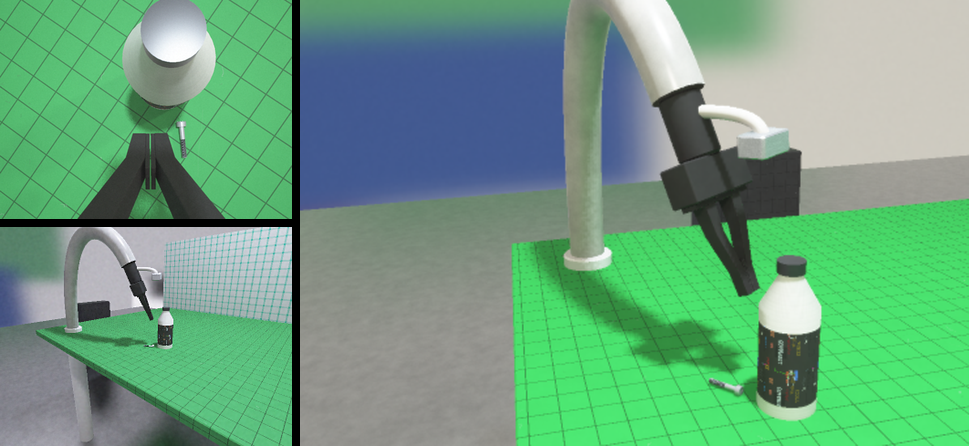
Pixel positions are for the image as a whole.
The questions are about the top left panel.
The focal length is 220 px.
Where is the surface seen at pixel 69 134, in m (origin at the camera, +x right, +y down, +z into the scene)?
(-0.094, 0.031, 0.274)

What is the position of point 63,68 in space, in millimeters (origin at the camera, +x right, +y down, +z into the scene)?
(-102, -50, 277)

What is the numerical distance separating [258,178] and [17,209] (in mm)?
291

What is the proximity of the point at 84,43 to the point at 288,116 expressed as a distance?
0.842ft

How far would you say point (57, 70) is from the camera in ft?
0.910

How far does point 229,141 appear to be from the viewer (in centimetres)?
26.3

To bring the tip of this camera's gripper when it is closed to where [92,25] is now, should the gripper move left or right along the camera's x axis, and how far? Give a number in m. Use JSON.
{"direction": "left", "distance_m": 0.068}

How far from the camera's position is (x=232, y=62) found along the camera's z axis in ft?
0.872

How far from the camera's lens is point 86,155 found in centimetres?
27.2

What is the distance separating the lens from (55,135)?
0.902ft

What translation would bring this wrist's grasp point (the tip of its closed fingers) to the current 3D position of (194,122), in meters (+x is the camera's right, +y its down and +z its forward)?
(0.054, -0.008, 0.110)

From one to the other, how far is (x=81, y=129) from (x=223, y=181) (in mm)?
179

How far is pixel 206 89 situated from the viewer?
0.266 m

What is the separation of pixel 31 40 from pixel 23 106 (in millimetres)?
83

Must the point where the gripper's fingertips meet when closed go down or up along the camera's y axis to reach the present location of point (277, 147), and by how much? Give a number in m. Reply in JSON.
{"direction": "down", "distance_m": 0.021}

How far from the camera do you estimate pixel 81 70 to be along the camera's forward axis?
0.276 meters

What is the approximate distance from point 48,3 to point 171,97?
0.231 metres

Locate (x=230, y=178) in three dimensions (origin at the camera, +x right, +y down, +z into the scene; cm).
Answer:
(9.8, 8.1, 26.2)

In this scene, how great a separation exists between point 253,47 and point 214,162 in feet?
0.467

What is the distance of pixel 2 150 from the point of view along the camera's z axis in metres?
0.278

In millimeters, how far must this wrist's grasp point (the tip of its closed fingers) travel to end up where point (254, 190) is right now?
175

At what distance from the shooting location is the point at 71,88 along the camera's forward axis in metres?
0.276
